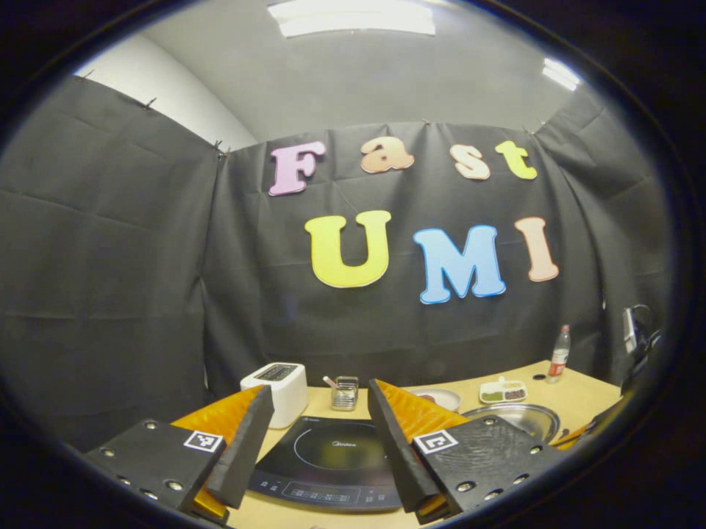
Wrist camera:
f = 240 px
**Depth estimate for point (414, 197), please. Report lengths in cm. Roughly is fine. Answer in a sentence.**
It's 96cm away.

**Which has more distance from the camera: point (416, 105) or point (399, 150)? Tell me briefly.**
Probably point (416, 105).

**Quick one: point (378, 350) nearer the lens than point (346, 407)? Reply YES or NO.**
NO

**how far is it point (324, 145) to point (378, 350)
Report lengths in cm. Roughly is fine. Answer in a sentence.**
It comes to 114cm.

